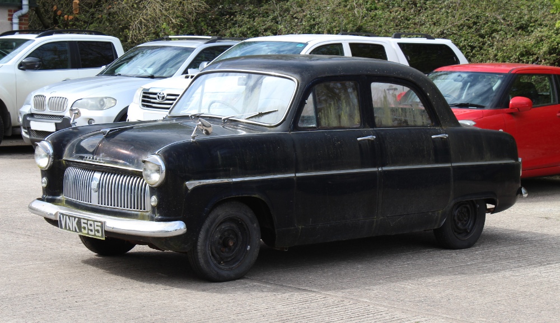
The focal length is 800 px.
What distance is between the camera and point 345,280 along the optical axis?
633 cm

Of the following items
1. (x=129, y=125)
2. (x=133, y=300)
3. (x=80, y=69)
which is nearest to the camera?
(x=133, y=300)

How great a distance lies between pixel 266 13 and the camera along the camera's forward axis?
22.5 metres

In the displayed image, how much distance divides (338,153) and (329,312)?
5.19ft

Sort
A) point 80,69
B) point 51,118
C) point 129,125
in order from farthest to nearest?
point 80,69 > point 51,118 > point 129,125

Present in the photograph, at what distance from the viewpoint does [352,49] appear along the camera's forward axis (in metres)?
12.1

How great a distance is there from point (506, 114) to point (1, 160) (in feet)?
27.1

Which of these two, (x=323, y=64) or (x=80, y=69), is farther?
(x=80, y=69)

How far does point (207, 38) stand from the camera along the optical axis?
49.6 feet

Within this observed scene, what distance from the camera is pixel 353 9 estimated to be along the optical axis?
811 inches

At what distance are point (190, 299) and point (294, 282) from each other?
97 cm

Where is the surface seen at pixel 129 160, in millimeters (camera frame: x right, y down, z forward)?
(-1107, -8, 5875)

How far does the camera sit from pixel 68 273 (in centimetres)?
628

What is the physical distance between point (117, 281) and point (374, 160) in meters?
2.34

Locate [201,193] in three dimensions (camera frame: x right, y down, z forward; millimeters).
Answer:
(-564, 235, 5766)

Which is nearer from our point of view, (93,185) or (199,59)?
(93,185)

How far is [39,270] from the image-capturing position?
634 centimetres

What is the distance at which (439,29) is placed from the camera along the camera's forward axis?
1870cm

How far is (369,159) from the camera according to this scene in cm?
674

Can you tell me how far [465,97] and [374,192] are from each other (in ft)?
15.5

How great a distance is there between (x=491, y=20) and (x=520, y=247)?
11.5 meters

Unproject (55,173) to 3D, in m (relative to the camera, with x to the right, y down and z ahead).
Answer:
(-1.83, 0.10, 6.49)

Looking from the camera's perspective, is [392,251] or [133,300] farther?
[392,251]
